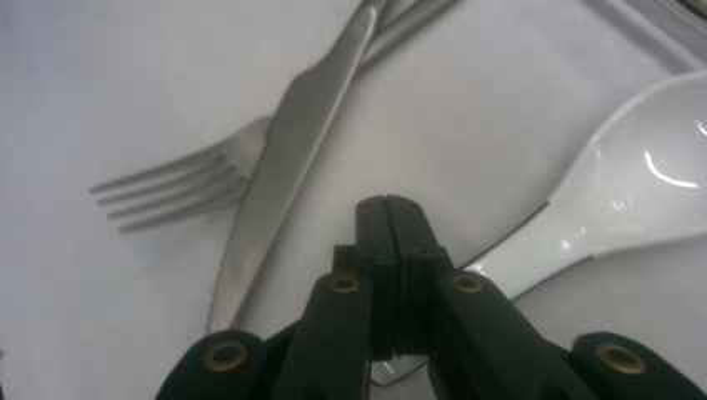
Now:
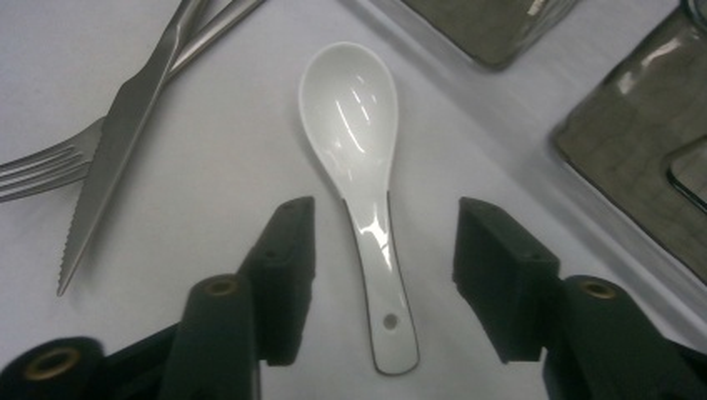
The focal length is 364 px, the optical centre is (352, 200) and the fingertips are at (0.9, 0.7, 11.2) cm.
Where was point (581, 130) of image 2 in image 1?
out of view
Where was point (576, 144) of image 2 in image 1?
out of view
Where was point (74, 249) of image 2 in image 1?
[225, 297]
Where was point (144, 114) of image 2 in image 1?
[327, 120]
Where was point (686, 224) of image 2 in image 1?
out of view
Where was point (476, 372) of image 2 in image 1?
out of view
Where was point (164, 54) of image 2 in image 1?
[352, 42]
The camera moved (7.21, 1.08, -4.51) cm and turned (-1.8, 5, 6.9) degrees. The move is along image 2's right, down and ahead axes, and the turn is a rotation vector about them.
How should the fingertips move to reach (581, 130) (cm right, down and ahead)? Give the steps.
Same point in image 1: out of view, so can't triangulate
Depth by eye ≈ 14.5 cm
Right of the camera = (x - centre x) * depth / focal length = (581 - 352) * 14.5 / 364 = 9.1 cm
Down from the camera = (y - centre y) * depth / focal length = (130 - 200) * 14.5 / 364 = -2.8 cm
From the fingertips = (right, down, depth) - fingertips = (9.1, -2.8, 14.5) - (0.9, 0.7, 11.2) = (8.2, -3.5, 3.3) cm
Between the fingers? no
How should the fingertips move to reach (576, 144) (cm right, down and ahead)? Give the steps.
Same point in image 1: out of view, so can't triangulate
Depth by eye ≈ 15.0 cm
Right of the camera = (x - centre x) * depth / focal length = (576 - 352) * 15.0 / 364 = 9.2 cm
Down from the camera = (y - centre y) * depth / focal length = (144 - 200) * 15.0 / 364 = -2.3 cm
From the fingertips = (right, down, depth) - fingertips = (9.2, -2.3, 15.0) - (0.9, 0.7, 11.2) = (8.3, -3.0, 3.8) cm
Between the fingers? no
